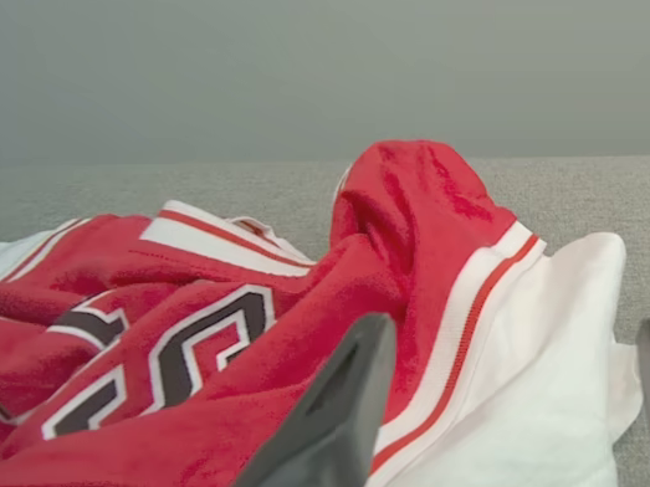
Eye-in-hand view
Q1. How far does the camera sit from the surface at <414, 471> in centimeters? Tell me briefly.
A1. The scene depth at the surface at <414, 471> is 13.9 cm.

Q2. Compute the depth of the surface at <607, 95> in camera coordinates. (in centimeters) Answer in a sentence.
A2. The estimated depth of the surface at <607, 95> from the camera is 53.6 cm.

Q3. Need the closer of the surface at <52, 240> and the surface at <344, 124> to the camera. Answer in a sentence.
A3. Out of the surface at <52, 240> and the surface at <344, 124>, closest to the camera is the surface at <52, 240>.

Q4. The surface at <162, 34> is how far from the camera in centimeters? Answer in a sentence.
A4. In camera coordinates, the surface at <162, 34> has a depth of 62.4 cm.

Q5. Between the surface at <162, 34> and the surface at <344, 124>, how far is it in centimeters? Answer in a sentence.
A5. The straight-line distance between the surface at <344, 124> and the surface at <162, 34> is 18.0 cm.

Q6. Compute the depth of the surface at <297, 25> in camera coordinates. (in centimeters) Answer in a sentence.
A6. The z-distance from the camera to the surface at <297, 25> is 58.3 cm.

Q7. How far is the surface at <502, 147> from where the picture was taken in centimeters? Tell me briefly.
A7. The surface at <502, 147> sits 59.2 cm from the camera.

